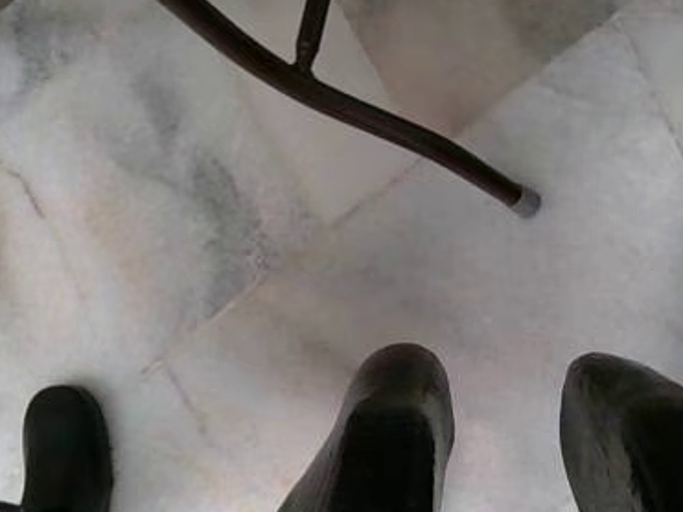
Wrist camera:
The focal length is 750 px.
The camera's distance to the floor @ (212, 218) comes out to 71.2 cm.
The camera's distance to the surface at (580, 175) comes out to 68.1 cm.
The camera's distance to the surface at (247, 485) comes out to 65.9 cm.
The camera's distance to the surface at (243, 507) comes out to 65.6 cm.
